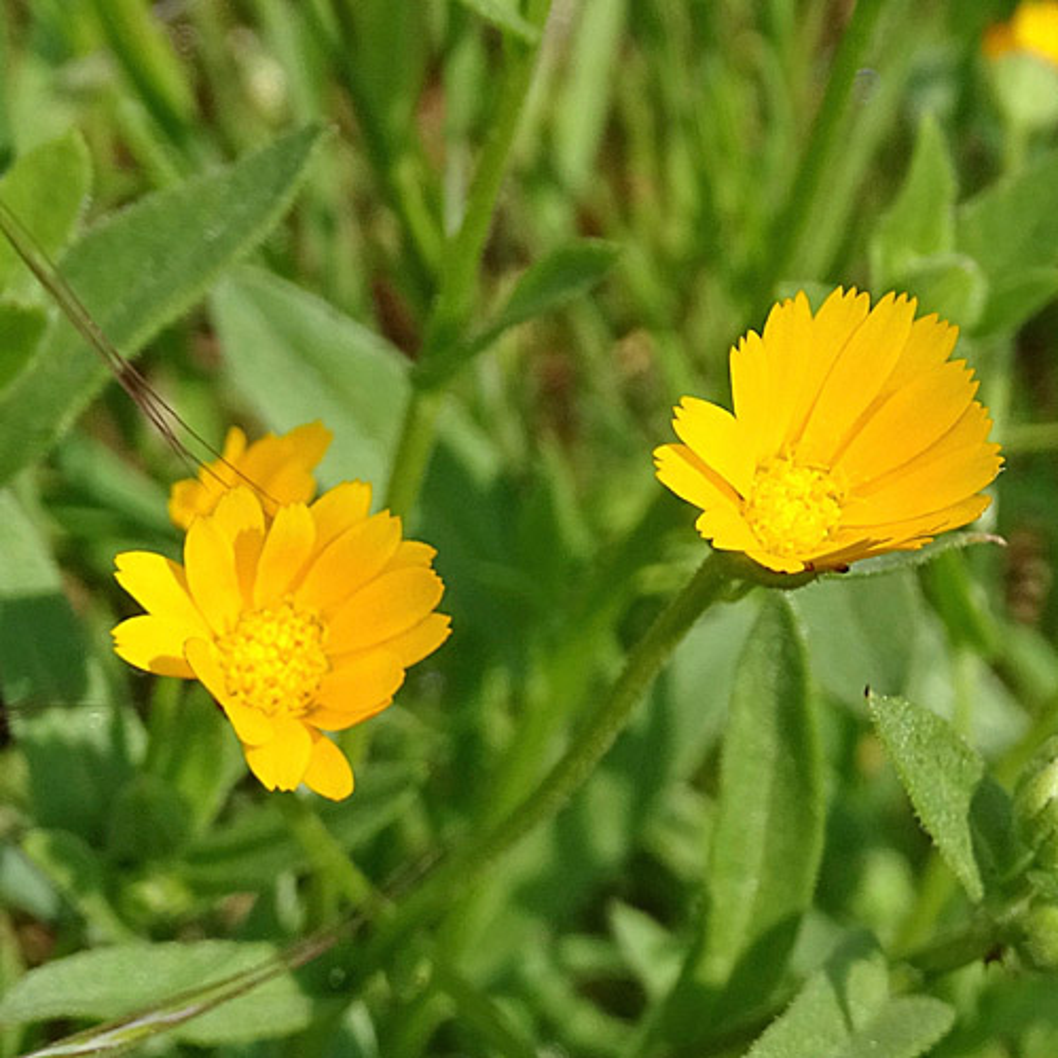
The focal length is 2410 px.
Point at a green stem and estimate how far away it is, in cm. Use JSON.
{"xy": [563, 769], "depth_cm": 13.2}
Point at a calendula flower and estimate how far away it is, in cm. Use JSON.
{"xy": [836, 439], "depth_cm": 13.1}
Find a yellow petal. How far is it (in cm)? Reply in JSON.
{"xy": [855, 379], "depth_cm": 12.9}
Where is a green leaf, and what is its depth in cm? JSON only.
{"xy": [756, 834], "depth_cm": 14.6}
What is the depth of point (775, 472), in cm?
13.1
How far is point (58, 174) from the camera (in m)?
0.145
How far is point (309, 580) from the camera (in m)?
0.132
